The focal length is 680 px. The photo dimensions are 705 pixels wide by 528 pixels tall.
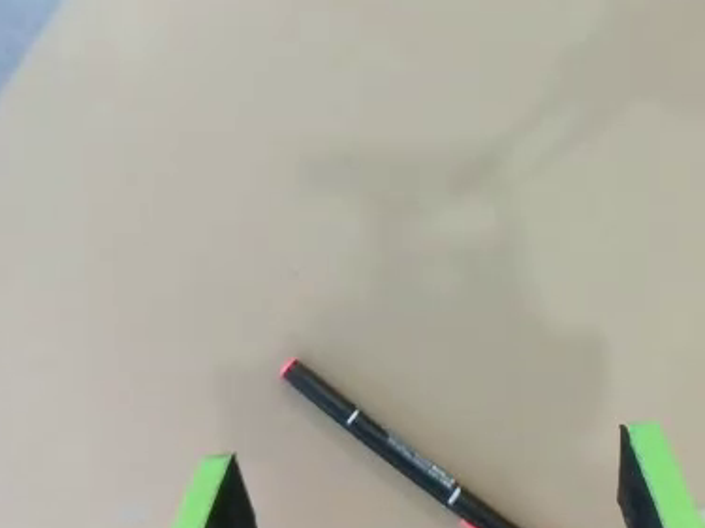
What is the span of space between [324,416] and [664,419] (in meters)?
0.14

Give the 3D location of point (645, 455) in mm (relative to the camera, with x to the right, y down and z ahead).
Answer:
(55, 37, 118)

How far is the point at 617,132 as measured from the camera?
0.853 ft

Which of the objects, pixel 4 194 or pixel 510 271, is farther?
pixel 4 194

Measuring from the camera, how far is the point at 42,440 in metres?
0.31

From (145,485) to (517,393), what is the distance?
6.85 inches

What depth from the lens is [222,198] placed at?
288 mm

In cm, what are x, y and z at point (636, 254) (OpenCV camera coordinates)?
(11.5, -0.4, 26.0)

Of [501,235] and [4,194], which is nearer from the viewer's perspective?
[501,235]

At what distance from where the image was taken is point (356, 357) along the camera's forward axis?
0.916ft

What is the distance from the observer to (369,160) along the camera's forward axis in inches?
10.90

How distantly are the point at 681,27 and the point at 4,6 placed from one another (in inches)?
60.91

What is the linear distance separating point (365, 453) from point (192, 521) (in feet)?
0.54

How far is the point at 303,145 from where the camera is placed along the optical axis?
281mm

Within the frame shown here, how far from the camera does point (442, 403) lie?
27.4 cm

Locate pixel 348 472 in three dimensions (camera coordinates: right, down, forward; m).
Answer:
(-0.003, 0.088, 0.281)

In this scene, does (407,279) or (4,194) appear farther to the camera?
(4,194)

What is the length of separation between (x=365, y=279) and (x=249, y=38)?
0.12m

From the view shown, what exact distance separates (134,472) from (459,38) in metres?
0.24

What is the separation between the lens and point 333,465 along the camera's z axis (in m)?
0.28

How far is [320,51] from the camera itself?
0.28 metres
